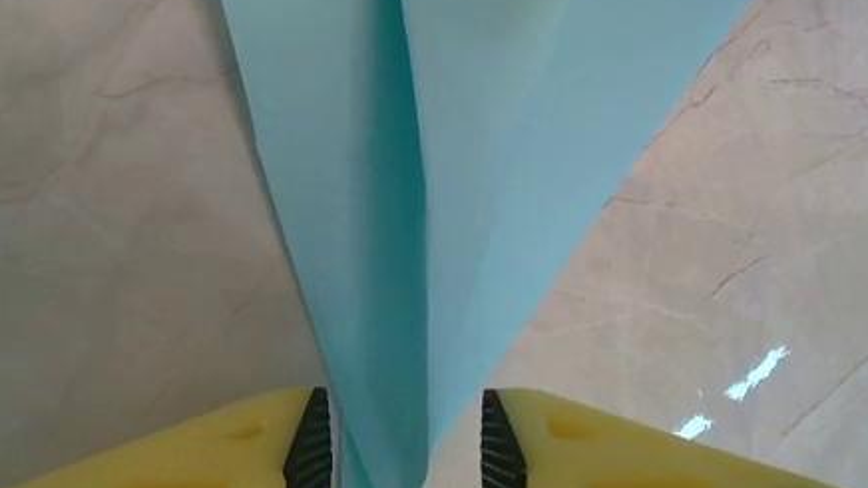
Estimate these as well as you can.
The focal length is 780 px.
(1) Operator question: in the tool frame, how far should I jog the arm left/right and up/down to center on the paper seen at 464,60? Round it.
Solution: 1cm right and 3cm up
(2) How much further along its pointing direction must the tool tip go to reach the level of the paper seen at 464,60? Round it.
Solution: Roughly 3cm
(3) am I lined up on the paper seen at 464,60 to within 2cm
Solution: No
